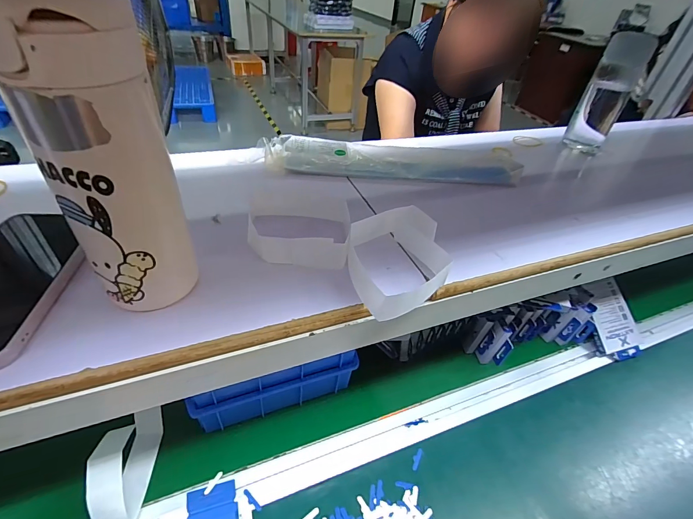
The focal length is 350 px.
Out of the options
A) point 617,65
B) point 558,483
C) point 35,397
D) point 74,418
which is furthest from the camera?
point 617,65

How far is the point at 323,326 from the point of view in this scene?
271 millimetres

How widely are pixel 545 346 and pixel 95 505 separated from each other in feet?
1.970

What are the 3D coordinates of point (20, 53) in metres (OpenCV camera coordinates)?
(-0.126, -0.080, 0.136)

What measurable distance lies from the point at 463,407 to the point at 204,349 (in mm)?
373

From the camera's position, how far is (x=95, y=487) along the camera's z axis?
12.94 inches

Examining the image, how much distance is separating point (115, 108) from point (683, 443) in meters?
0.685

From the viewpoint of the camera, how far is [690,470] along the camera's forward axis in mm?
425

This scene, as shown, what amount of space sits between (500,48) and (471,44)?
2.74 inches

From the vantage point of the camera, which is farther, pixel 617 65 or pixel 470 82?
pixel 470 82

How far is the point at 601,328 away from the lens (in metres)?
0.543

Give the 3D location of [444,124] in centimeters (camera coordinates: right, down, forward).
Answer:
(26.7, -36.8, 95.5)

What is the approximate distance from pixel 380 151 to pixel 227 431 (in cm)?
40.4

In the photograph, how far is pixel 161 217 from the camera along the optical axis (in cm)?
22.9

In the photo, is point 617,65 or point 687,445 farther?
point 617,65

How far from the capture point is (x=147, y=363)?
0.229 m

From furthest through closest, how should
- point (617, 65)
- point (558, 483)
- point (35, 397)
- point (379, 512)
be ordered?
point (617, 65), point (558, 483), point (379, 512), point (35, 397)

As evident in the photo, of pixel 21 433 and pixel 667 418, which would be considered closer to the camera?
pixel 21 433

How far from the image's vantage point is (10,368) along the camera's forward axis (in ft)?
0.715

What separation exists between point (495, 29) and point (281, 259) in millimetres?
827

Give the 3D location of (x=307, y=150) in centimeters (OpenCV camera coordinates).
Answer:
(-4.8, -13.6, 43.9)

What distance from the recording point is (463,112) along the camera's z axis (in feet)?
3.190

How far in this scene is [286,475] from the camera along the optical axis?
15.47 inches
